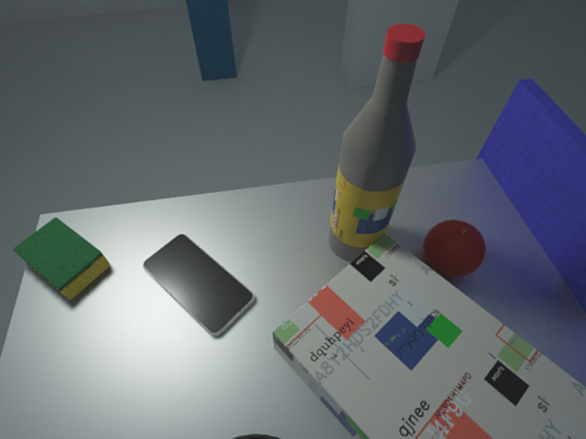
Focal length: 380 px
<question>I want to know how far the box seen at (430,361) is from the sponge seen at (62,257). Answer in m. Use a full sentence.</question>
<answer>A string stretched from the box seen at (430,361) to the sponge seen at (62,257) would measure 0.460 meters.</answer>
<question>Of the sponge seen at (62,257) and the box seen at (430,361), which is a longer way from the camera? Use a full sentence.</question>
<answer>Comparing how far the sponge seen at (62,257) and the box seen at (430,361) are from the camera, the farther is the sponge.</answer>
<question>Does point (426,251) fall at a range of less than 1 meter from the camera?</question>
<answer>Yes</answer>
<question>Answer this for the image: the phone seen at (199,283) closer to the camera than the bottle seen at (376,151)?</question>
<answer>No</answer>
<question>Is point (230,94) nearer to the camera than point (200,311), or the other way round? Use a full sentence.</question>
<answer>Of point (200,311) and point (230,94), the lower depth value goes to point (200,311).</answer>
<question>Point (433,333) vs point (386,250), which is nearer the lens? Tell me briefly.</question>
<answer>Depth-wise, of point (433,333) and point (386,250), the nearer is point (433,333).</answer>
